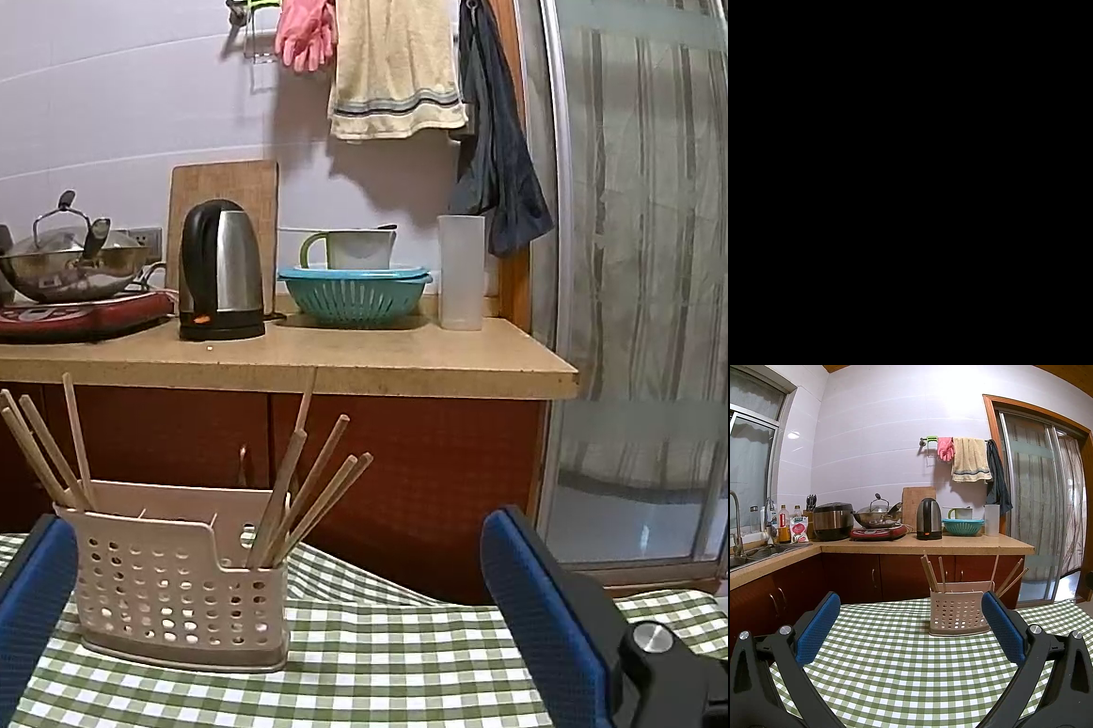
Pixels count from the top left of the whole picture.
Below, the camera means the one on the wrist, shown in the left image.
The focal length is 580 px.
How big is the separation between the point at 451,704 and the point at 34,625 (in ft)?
1.317

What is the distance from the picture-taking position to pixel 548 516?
160.0 centimetres

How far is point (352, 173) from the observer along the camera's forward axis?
1244 mm

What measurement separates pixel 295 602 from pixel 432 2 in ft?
3.869

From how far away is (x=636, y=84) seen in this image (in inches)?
54.91

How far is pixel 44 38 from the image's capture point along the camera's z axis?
1.199 meters

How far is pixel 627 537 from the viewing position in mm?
1624

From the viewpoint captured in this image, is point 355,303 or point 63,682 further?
point 355,303

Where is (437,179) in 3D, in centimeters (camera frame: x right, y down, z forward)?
(17.0, -40.7, 123.4)

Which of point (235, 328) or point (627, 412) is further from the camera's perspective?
point (627, 412)

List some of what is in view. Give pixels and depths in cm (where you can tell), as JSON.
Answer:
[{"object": "sliding glass door", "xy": [678, 335]}, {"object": "beige perforated utensil holder", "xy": [178, 597], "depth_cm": 40.3}]

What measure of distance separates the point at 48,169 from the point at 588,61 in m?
1.509

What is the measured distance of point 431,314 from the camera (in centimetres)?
123.0

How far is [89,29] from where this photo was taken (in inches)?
46.93

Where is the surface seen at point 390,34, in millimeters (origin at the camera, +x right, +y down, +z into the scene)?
(79, -696, 1089)

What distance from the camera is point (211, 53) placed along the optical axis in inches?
47.28

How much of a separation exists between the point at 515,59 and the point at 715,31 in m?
0.836

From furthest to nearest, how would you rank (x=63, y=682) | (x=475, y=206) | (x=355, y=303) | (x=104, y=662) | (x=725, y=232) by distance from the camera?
(x=725, y=232)
(x=475, y=206)
(x=355, y=303)
(x=104, y=662)
(x=63, y=682)
